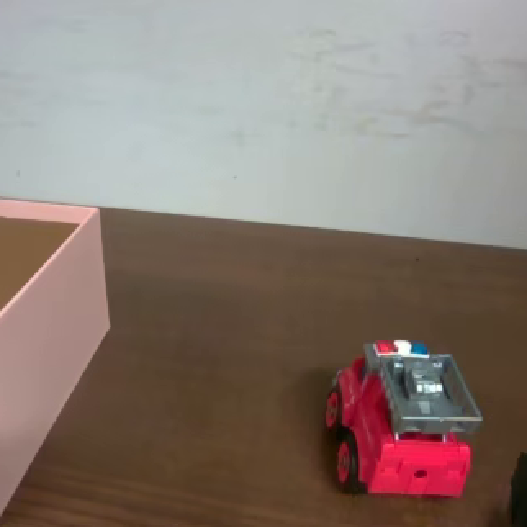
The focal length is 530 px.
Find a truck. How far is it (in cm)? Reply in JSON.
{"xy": [400, 401], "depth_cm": 26.2}
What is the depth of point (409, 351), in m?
0.299
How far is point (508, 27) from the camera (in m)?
0.490
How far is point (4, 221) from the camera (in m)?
0.395
